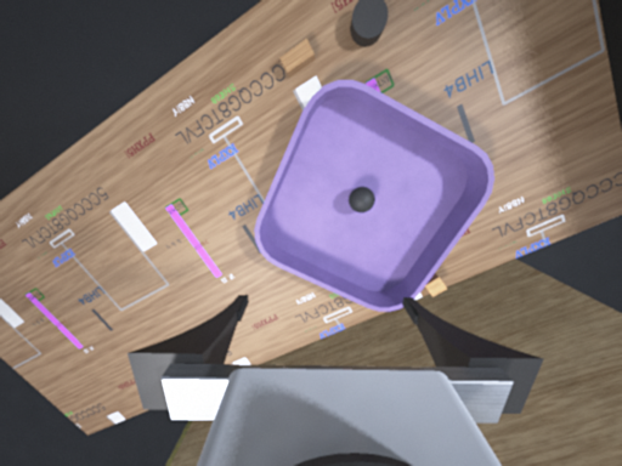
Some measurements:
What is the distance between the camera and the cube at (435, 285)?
~413 millimetres.

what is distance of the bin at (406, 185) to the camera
~388 millimetres.

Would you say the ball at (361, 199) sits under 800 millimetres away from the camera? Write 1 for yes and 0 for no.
1

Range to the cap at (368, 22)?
~307 millimetres.

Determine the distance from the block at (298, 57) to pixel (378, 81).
~123 millimetres.

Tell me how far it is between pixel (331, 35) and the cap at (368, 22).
~55 millimetres.

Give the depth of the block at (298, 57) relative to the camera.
~326 millimetres.

